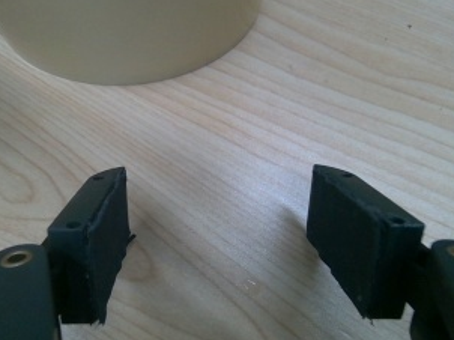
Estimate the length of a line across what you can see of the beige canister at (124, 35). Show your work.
Real size ≈ 10.4 cm
Opposite edges: (2, 35), (245, 35)
Size in pixels = 245 - 2 = 243 px
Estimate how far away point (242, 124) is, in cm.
12.9
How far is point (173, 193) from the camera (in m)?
0.115
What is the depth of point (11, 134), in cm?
12.6
